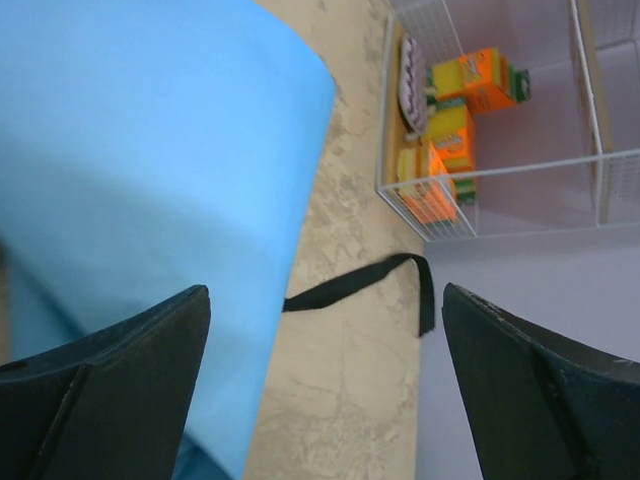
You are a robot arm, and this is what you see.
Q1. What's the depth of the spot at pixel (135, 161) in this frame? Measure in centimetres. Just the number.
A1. 16.2

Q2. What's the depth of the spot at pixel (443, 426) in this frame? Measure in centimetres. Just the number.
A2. 57.7

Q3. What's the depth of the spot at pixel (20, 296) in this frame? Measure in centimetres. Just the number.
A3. 16.4

